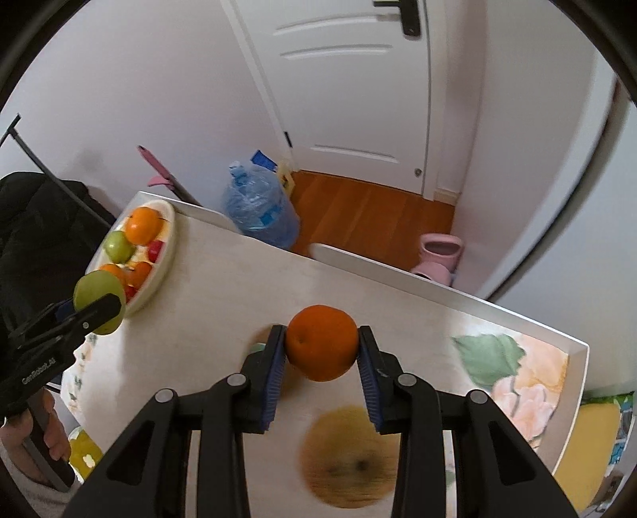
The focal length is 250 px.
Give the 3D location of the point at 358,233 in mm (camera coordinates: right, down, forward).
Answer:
(188, -182, 1137)

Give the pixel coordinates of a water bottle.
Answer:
(259, 207)

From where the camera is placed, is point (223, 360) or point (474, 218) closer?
point (223, 360)

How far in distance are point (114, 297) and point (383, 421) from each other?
0.21 meters

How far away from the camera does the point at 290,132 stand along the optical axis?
117.3 centimetres

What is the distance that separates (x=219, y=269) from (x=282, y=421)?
170mm

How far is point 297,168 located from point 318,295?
4.545 feet

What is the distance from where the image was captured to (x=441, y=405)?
0.07m

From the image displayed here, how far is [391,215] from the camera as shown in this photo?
114.2 cm

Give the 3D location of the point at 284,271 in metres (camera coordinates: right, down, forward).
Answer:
(-0.033, 0.000, 0.233)

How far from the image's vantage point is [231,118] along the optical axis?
913 millimetres

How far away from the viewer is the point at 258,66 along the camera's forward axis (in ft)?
2.68

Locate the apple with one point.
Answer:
(94,286)

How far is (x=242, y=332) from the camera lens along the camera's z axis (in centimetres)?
21.5

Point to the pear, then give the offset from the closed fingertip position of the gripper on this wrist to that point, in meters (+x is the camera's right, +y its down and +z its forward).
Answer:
(350, 454), offset (0.016, 0.061, -0.026)

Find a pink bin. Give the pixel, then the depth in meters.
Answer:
(440, 250), 0.514 meters

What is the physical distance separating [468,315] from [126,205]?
38.76 inches

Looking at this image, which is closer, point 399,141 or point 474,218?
point 474,218

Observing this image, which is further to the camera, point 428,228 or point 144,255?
point 428,228

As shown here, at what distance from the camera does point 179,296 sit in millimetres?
252

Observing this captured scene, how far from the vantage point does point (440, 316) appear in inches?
7.00
